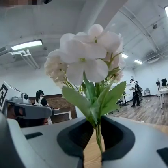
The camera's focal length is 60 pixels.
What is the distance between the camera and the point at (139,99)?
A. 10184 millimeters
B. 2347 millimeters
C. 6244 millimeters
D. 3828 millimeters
B.
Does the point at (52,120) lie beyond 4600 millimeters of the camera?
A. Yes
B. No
B.
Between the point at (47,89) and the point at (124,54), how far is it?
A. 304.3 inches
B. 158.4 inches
B.
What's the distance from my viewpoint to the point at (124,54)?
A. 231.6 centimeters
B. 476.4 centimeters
A.
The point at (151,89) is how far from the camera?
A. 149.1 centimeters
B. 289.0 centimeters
B.
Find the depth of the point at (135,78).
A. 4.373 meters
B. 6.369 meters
A.
